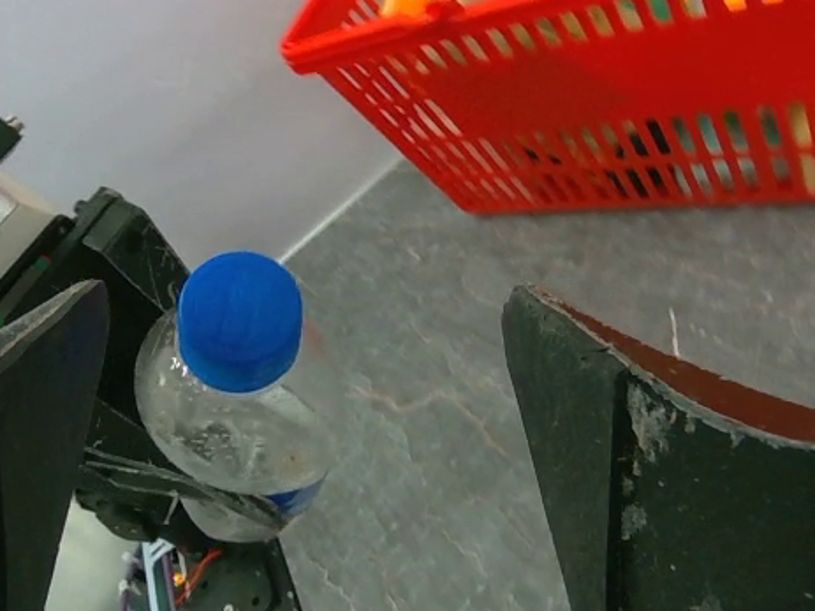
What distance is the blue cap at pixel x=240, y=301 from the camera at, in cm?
About 16.1 centimetres
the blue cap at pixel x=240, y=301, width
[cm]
About 2.9 centimetres
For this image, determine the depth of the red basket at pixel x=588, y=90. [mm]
About 432 millimetres
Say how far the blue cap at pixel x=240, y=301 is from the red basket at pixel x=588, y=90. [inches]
About 13.6 inches
